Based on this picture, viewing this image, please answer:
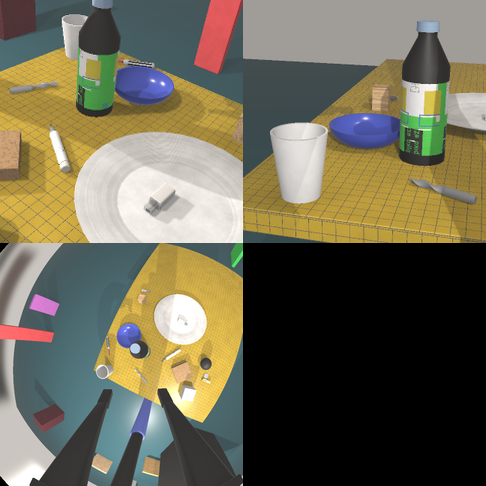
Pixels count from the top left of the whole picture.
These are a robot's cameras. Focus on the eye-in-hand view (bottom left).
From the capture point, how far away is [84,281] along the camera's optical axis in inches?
56.61

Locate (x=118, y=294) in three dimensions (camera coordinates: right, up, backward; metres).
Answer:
(-0.059, 0.936, -1.249)

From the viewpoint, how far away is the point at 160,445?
1.21 metres

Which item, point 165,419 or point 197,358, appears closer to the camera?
point 197,358

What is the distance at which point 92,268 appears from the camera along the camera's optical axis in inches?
54.15

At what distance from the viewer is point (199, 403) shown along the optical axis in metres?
0.42

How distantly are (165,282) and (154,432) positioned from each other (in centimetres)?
158.6

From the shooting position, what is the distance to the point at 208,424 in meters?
0.96

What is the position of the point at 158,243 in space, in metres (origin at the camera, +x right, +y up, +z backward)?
(0.526, 2.086, -0.950)

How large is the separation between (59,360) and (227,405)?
2.66m

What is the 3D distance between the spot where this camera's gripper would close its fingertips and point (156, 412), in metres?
1.29

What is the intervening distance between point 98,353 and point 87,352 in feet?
0.61

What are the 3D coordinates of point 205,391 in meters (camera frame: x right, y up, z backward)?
(0.403, -0.134, -0.410)

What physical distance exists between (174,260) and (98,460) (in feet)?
9.10

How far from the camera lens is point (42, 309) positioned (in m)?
1.38

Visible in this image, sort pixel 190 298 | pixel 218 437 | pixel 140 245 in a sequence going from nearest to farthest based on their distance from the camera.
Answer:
pixel 190 298 < pixel 218 437 < pixel 140 245

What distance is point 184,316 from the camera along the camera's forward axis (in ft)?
1.37

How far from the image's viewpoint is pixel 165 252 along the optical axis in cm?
39.5

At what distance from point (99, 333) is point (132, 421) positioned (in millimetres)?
1233

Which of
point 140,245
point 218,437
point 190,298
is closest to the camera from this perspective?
point 190,298

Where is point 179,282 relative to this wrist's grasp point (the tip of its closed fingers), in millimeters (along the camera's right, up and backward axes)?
(276, 469, -293)

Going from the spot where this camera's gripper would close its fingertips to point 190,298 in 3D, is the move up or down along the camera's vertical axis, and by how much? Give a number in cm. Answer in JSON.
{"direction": "up", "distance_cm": 35.3}

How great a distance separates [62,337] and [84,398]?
1053mm

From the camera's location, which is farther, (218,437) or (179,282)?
(218,437)

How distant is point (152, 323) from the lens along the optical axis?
47.7 cm
